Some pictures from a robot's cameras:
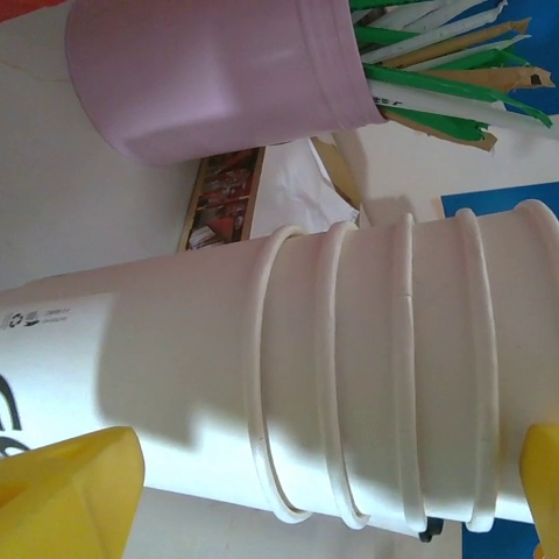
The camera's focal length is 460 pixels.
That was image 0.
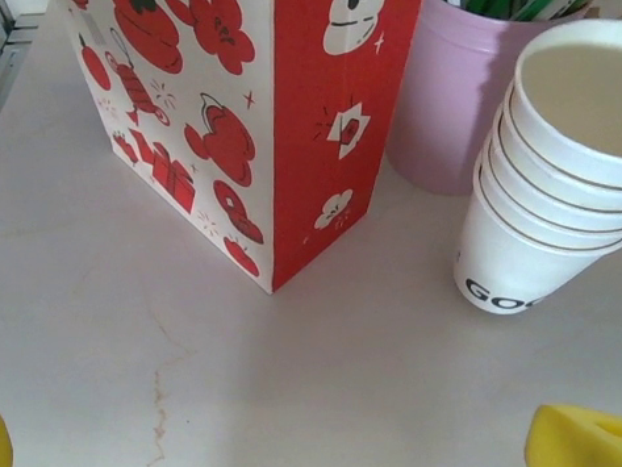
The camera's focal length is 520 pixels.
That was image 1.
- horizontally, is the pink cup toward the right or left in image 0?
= left
